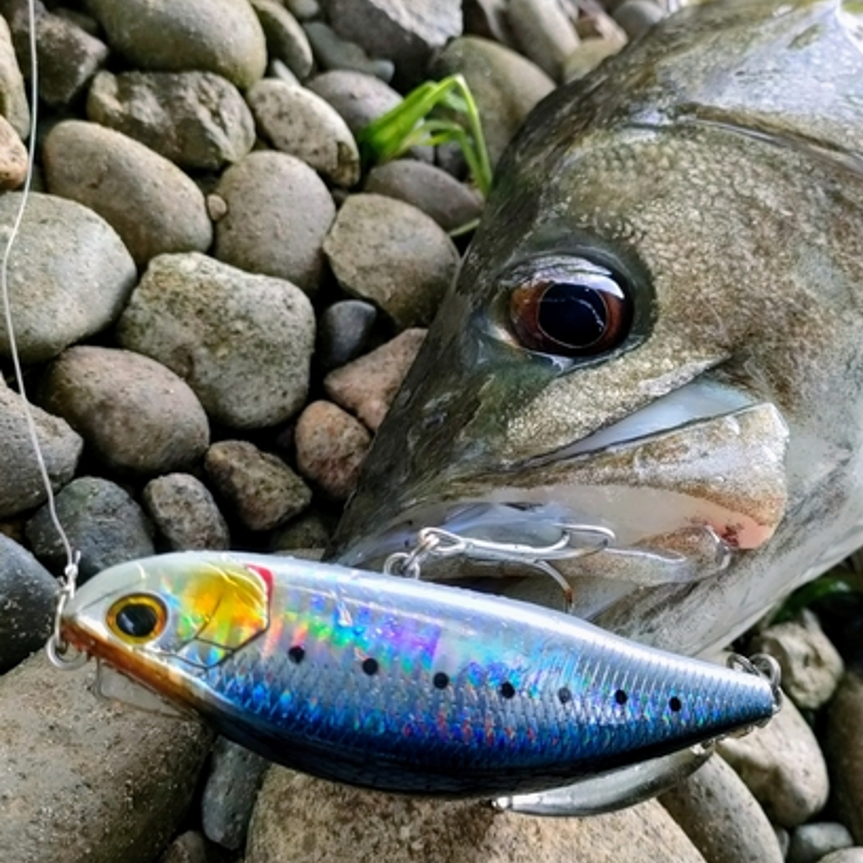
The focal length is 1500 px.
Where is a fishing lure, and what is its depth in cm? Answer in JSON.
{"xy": [408, 680], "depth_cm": 18.2}
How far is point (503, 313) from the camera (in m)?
0.238
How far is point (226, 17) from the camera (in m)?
0.310
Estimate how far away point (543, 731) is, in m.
0.186
